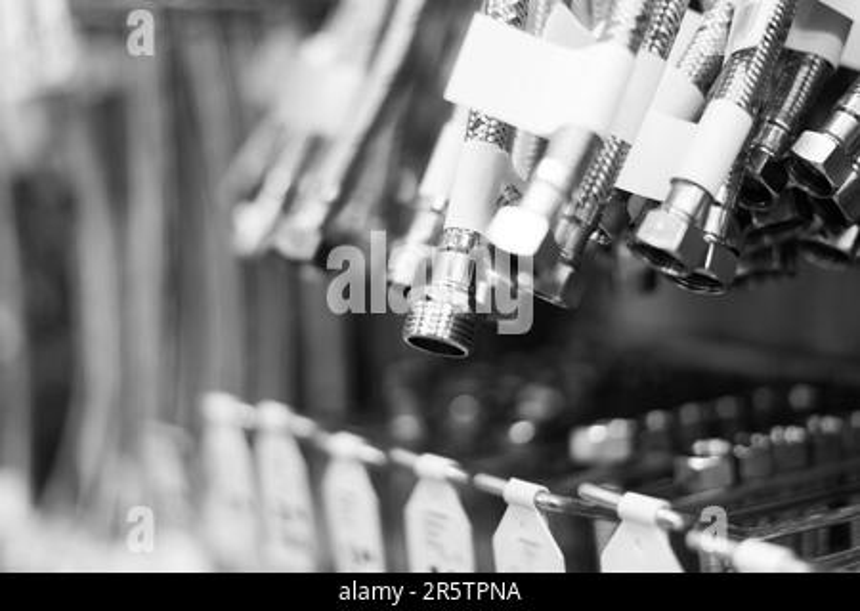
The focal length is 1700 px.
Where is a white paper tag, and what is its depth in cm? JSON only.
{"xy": [537, 79], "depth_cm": 59.9}
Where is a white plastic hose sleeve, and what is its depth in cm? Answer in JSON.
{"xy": [476, 186], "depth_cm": 61.5}
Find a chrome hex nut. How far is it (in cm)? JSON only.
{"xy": [818, 163], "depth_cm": 59.2}
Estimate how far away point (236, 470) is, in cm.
89.9
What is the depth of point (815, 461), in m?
0.759
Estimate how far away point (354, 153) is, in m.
0.812
